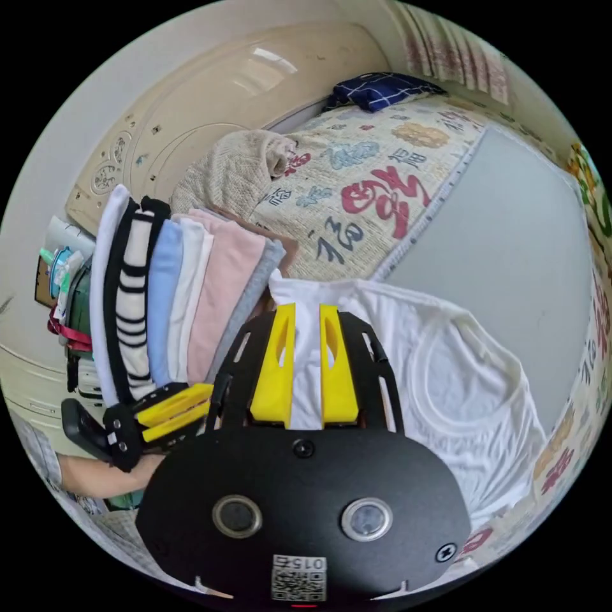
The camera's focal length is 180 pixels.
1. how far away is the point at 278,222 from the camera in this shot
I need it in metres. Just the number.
0.398
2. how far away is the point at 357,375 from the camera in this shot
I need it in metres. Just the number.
0.072
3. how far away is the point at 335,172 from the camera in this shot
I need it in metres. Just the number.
0.369
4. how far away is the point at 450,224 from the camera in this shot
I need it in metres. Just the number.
0.228
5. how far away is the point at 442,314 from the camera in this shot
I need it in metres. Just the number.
0.200
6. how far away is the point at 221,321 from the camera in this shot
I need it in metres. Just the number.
0.291
